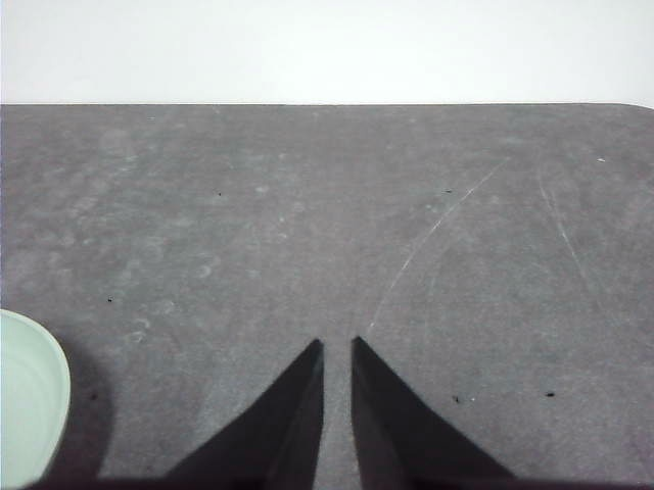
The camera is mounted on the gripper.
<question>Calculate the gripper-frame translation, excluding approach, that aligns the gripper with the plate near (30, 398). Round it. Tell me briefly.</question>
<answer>0.16 m to the left and 0.09 m down.</answer>
